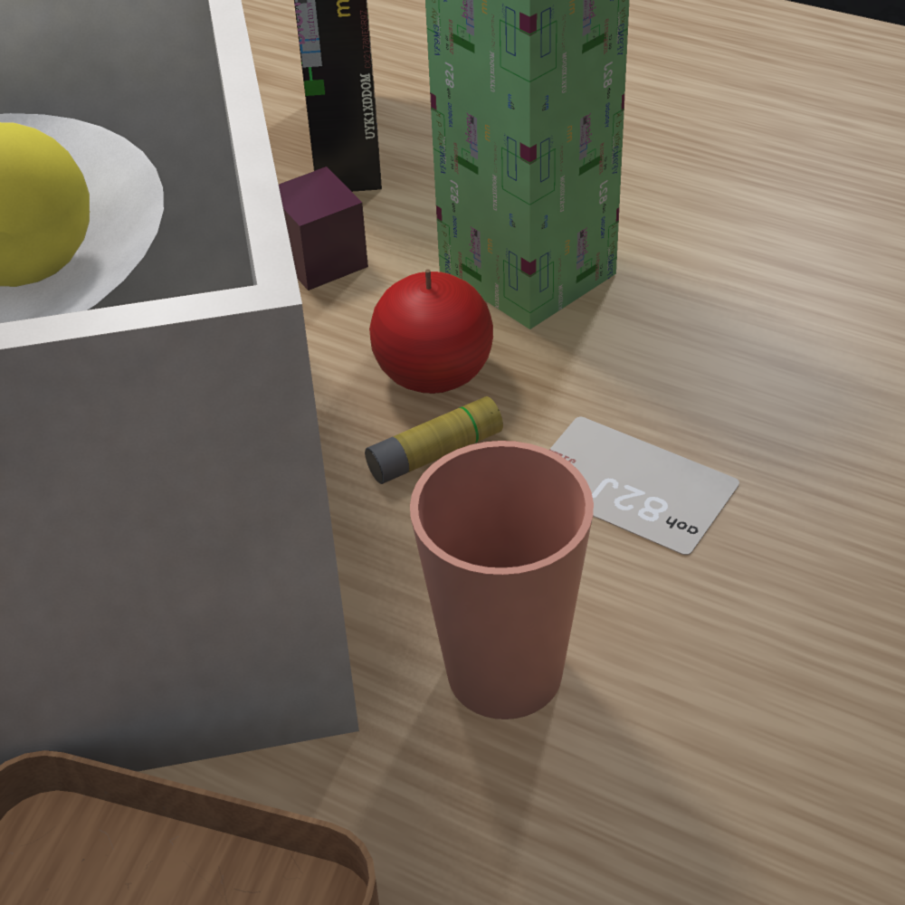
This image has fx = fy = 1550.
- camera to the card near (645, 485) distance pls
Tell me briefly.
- Roughly 28.0 inches from the viewpoint.
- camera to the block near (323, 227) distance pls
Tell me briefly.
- Roughly 31.6 inches from the viewpoint.
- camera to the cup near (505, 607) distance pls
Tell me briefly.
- Roughly 22.1 inches from the viewpoint.
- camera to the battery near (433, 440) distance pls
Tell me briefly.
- Roughly 28.2 inches from the viewpoint.
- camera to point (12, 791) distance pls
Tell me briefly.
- Roughly 23.3 inches from the viewpoint.
